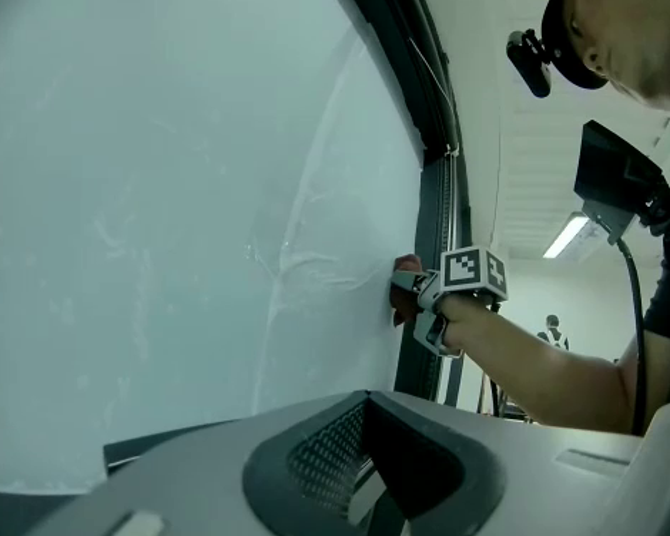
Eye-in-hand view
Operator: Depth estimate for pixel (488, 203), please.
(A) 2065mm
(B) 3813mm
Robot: (A) 2065mm
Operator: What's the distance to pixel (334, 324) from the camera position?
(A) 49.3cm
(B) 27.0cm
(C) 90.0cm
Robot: (B) 27.0cm
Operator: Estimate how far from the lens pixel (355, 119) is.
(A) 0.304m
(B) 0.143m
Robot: (A) 0.304m
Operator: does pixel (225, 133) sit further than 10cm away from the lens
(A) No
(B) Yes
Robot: (B) Yes
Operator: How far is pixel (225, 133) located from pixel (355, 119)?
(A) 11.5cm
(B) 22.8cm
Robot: (B) 22.8cm
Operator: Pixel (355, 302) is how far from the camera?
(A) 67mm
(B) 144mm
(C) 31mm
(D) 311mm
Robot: (D) 311mm
